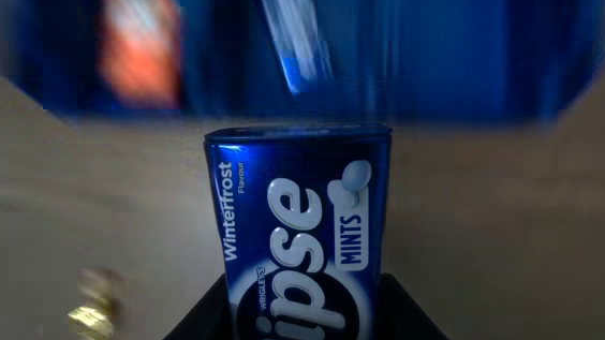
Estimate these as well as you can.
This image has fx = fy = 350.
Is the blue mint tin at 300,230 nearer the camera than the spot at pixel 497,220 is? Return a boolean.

true

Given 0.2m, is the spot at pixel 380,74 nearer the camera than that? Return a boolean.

false

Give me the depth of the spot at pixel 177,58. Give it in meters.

0.219

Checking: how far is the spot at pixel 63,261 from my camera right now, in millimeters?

264

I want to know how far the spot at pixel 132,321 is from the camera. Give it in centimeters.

25.7

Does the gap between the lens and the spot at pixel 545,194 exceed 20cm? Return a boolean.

true

